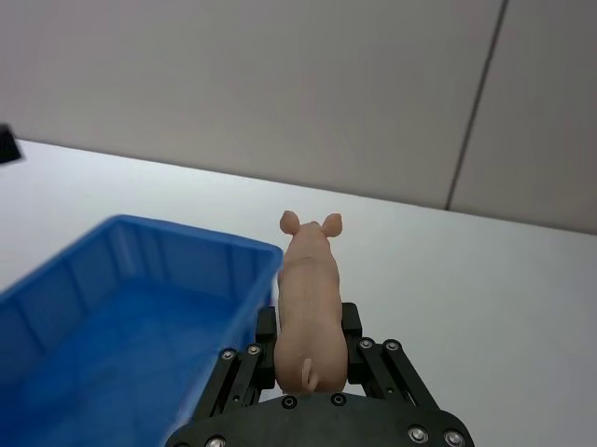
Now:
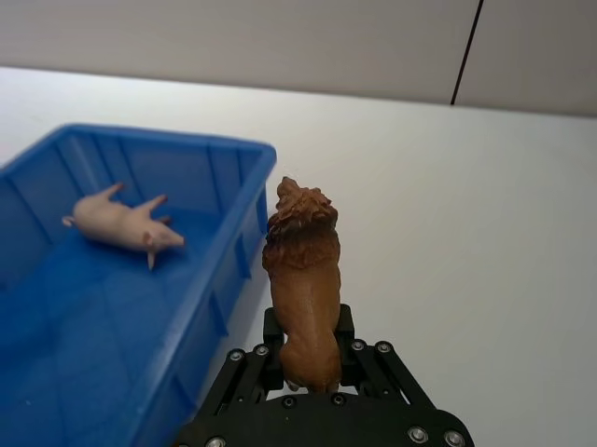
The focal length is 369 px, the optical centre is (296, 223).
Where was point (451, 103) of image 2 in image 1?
[446, 208]
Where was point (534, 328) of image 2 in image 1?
[503, 429]
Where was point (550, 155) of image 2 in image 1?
[530, 264]
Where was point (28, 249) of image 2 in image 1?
[71, 320]
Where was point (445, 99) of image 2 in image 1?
[440, 203]
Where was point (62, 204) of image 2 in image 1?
[102, 283]
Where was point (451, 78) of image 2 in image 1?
[445, 187]
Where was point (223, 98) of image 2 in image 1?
[245, 190]
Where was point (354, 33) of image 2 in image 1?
[361, 145]
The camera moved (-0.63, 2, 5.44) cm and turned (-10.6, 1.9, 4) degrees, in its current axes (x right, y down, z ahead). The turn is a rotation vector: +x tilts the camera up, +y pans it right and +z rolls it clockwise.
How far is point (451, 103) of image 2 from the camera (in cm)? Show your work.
Match in image 1: (446, 208)
Lens distortion: small
Without the rotation = (446, 208) rotated by (10.6, -1.9, -4) degrees = (432, 129)
Shift in y = 129 − 103 = 26 px
Pixels from centre = 129 − 223 = -94 px
Depth = (focal length × move down − pixels from centre × move ahead) ÷ shift = (369 × 2 − (-94) × 5.44) ÷ 26 = (738 − (-511.36)) ÷ 26 = 1249.36 ÷ 26 = 48.1 cm
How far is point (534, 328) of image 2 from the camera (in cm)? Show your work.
Match in image 1: (503, 429)
Lens distortion: small
Without the rotation = (503, 429) rotated by (10.6, -1.9, -4) degrees = (483, 332)
Shift in x = 483 − 534 = -51 px
Pixels from centre = 483 − 296 = 187 px
Depth = (focal length × move right − pixels from centre × move ahead) ÷ shift = (369 × (-0.63) − 187 × 5.44) ÷ (-51) = (-232.47 − 1017.28) ÷ (-51) = -1249.75 ÷ (-51) = 24.5 cm
